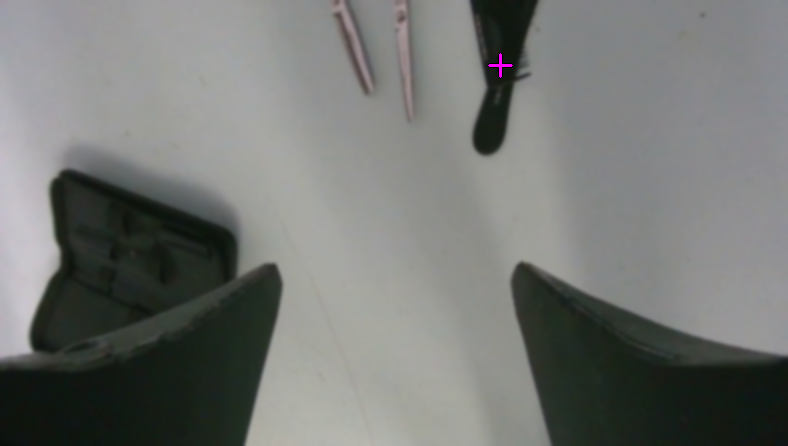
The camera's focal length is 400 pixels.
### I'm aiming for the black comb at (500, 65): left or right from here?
right

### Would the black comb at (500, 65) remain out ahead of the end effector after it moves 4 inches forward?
yes

